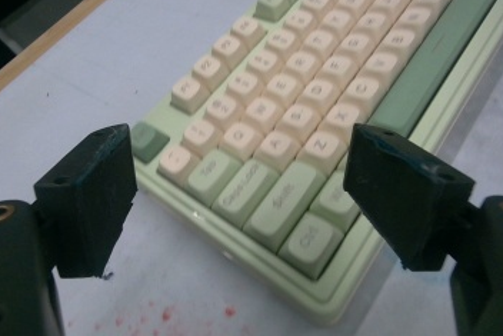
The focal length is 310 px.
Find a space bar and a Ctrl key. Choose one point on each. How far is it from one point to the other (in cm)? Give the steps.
Space bar: at (403, 103), depth ≈ 14.1 cm
Ctrl key: at (309, 246), depth ≈ 12.0 cm
Difference in the image plane ≈ 7.7 cm
Depth difference = 14.1 - 12.0 = 2.1 cm
Straight-line distance = sqrt(difference in the image plane^2 + depth difference^2) = sqrt(7.7^2 + 2.1^2) = 8.0 cm
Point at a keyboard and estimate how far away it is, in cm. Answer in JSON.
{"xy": [327, 60], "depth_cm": 16.6}
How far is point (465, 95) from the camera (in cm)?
14.7
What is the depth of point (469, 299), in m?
0.07
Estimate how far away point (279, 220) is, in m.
0.13
